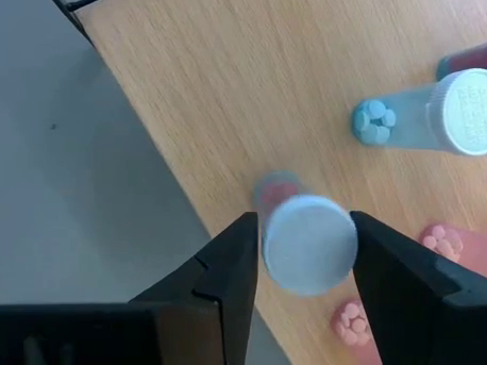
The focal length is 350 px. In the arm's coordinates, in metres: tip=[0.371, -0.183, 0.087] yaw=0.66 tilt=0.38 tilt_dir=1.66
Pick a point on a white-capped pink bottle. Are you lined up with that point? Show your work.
White-capped pink bottle: pixel (306, 243)
Where the gripper would land: (312, 231)
Error right in the image ≈ -0.008 m
Error up in the image ≈ 0.001 m
Image right, in the arm's axes = (cos(yaw), sin(yaw)) = (cos(0.66), sin(0.66)) = (0.790, 0.613)
Image up, in the arm's axes = (-sin(yaw), cos(yaw)) = (-0.613, 0.790)
Move = error right × image right + error up × image up = -0.008 × (0.790, 0.613) + 0.001 × (-0.613, 0.790) = (-0.007, -0.004) m
Target = tip + move = (0.371, -0.183) + (-0.007, -0.004) = (0.364, -0.187) m
Length of the move = √((-0.007)² + (-0.004)²) = 0.008 m
Lined up (within 0.02 m)? 0.008 < 0.02, so yes
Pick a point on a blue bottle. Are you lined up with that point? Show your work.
Blue bottle: pixel (440, 116)
Where the gripper would land: (312, 231)
Error right in the image ≈ 0.035 m
Error up in the image ≈ 0.035 m
Image right, in the arm's axes = (cos(yaw), sin(yaw)) = (cos(0.66), sin(0.66)) = (0.790, 0.613)
Image up, in the arm's axes = (-sin(yaw), cos(yaw)) = (-0.613, 0.790)
Move = error right × image right + error up × image up = 0.035 × (0.790, 0.613) + 0.035 × (-0.613, 0.790) = (0.006, 0.049) m
Target = tip + move = (0.371, -0.183) + (0.006, 0.049) = (0.377, -0.134) m
Length of the move = √(0.006² + 0.049²) = 0.049 m
Lined up (within 0.02 m)? 0.049 ≥ 0.02, so no
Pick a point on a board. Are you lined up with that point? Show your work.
Board: pixel (206, 109)
Where the gripper would land: (312, 231)
Error right in the image ≈ -0.032 m
Error up in the image ≈ 0.043 m
Image right, in the arm's axes = (cos(yaw), sin(yaw)) = (cos(0.66), sin(0.66)) = (0.790, 0.613)
Image up, in the arm's axes = (-sin(yaw), cos(yaw)) = (-0.613, 0.790)
Move = error right × image right + error up × image up = -0.032 × (0.790, 0.613) + 0.043 × (-0.613, 0.790) = (-0.052, 0.014) m
Target = tip + move = (0.371, -0.183) + (-0.052, 0.014) = (0.319, -0.169) m
Length of the move = √((-0.052)² + 0.014²) = 0.054 m
Lined up (within 0.02 m)? 0.054 ≥ 0.02, so no
